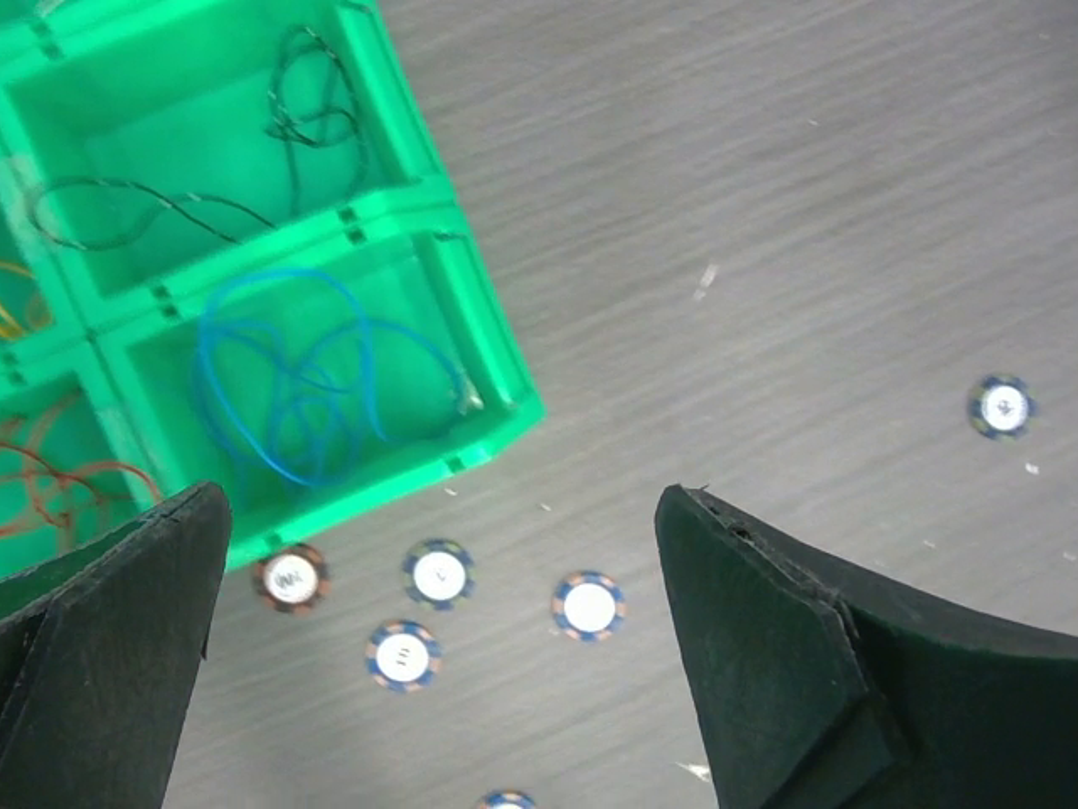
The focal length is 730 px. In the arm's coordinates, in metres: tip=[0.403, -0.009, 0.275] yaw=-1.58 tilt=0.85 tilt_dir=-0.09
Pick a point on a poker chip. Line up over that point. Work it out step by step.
Poker chip: pixel (405, 653)
Where the gripper would land: (415, 428)
Offset right in the picture: about -0.005 m
Offset up in the picture: about -0.128 m
Picture right, in the arm's axes = (cos(yaw), sin(yaw)) = (cos(-1.58), sin(-1.58)) = (-0.009, -1.000)
Picture up, in the arm's axes = (-sin(yaw), cos(yaw)) = (1.000, -0.009)
Move = offset right * picture right + offset up * picture up = -0.005 * (-0.009, -1.000) + (-0.128) * (1.000, -0.009) = (-0.128, 0.006) m
Target = tip + move = (0.403, -0.009) + (-0.128, 0.006) = (0.275, -0.003) m
Distance to move = sqrt((-0.128)^2 + 0.006^2) = 0.128 m
Lined up already (within 0.02 m)? 0.128 >= 0.02, so no
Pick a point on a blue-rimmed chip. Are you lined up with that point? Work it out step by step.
Blue-rimmed chip: pixel (438, 580)
Where the gripper would land: (415, 428)
Offset right in the picture: about 0.014 m
Offset up in the picture: about -0.087 m
Picture right, in the arm's axes = (cos(yaw), sin(yaw)) = (cos(-1.58), sin(-1.58)) = (-0.009, -1.000)
Picture up, in the arm's axes = (-sin(yaw), cos(yaw)) = (1.000, -0.009)
Move = offset right * picture right + offset up * picture up = 0.014 * (-0.009, -1.000) + (-0.087) * (1.000, -0.009) = (-0.087, -0.013) m
Target = tip + move = (0.403, -0.009) + (-0.087, -0.013) = (0.316, -0.022) m
Distance to move = sqrt((-0.087)^2 + (-0.013)^2) = 0.088 m
Lined up (within 0.02 m)? 0.088 >= 0.02, so no
